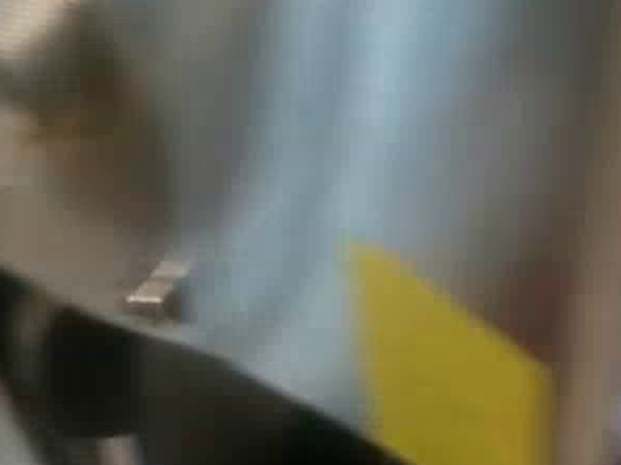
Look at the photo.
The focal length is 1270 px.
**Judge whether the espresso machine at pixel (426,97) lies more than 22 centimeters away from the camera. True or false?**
False

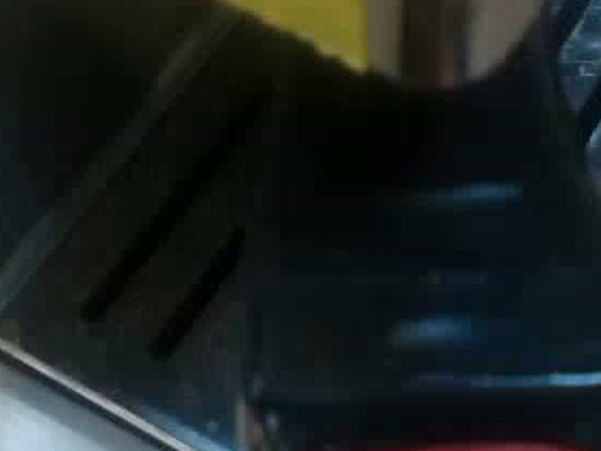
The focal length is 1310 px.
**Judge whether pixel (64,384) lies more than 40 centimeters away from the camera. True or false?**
False

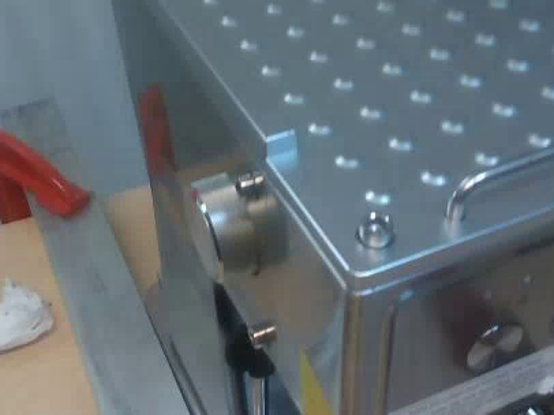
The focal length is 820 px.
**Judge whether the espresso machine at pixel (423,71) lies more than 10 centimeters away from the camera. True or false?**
True

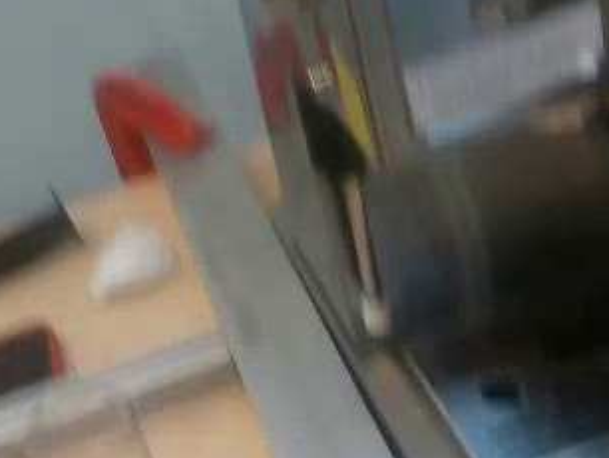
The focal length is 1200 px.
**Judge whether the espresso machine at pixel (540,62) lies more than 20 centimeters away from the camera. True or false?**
True

